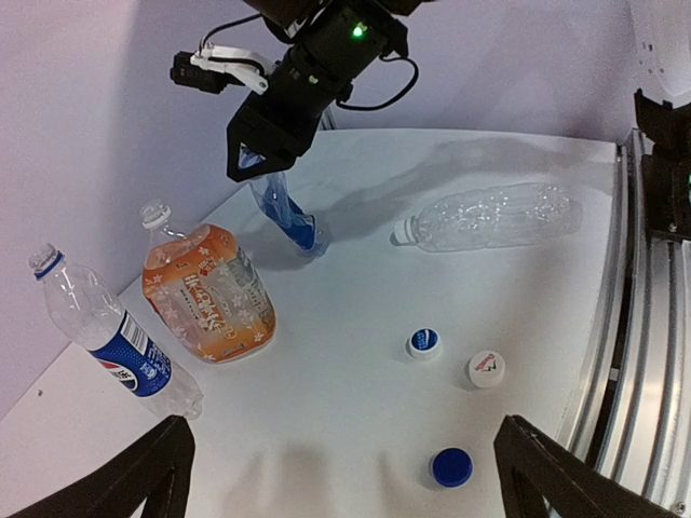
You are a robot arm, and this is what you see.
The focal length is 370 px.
**Suppose both were swapped for identical balls at the same spots. Which ball would appear larger, the blue cap @ (451,466) or the orange bottle @ (202,286)?**
The blue cap

**After a horizontal flip of the picture, would the white cap @ (488,366) sit further to the left or right than the orange bottle @ (202,286)?**
Left

**With focus locked on the orange bottle @ (202,286), does the blue cap @ (451,466) sit in front of the focus or behind the focus?**
In front of the focus

**Is it wrong to say the orange bottle @ (202,286) isn't to the right of the blue cap @ (451,466)?**
No

**Should the camera pan right to bring the white cap @ (488,366) to the centre of the shot?**
Yes

**For a person standing where the camera is and facing the same way, which hand, right or left, is farther from the blue cap @ (451,466)?**
Left

